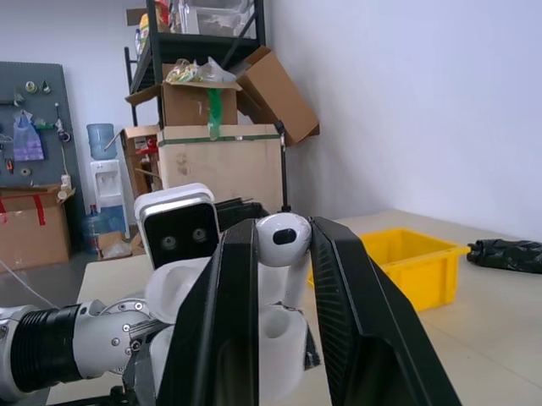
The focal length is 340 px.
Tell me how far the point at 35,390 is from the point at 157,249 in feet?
0.486

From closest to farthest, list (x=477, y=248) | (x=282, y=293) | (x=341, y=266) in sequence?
1. (x=341, y=266)
2. (x=282, y=293)
3. (x=477, y=248)

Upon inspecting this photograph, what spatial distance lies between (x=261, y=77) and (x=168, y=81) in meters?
0.298

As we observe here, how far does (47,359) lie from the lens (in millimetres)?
224

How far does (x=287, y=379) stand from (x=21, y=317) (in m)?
0.227

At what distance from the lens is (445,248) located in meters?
0.471

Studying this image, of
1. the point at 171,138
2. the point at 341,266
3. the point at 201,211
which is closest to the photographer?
the point at 341,266

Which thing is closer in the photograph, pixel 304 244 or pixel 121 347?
pixel 304 244

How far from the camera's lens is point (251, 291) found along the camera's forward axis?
64 millimetres

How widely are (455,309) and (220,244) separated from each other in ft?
1.464

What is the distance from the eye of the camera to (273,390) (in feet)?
0.347

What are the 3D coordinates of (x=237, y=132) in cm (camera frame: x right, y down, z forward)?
(-9.2, -22.9, 109.1)

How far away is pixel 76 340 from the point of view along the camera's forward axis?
22.8cm

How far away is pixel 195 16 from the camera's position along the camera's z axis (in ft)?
4.633

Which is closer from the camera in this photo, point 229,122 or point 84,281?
point 84,281

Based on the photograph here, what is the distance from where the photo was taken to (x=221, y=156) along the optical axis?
1.090 m

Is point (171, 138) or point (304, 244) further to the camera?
point (171, 138)

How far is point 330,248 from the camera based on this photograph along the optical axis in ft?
0.250

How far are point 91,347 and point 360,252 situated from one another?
0.224 meters

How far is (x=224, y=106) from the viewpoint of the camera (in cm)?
109.3

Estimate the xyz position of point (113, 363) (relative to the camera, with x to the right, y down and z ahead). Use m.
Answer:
(-0.104, 0.110, 0.227)

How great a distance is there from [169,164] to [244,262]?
40.26 inches

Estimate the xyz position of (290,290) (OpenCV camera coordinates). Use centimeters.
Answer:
(0.8, 3.0, 11.5)
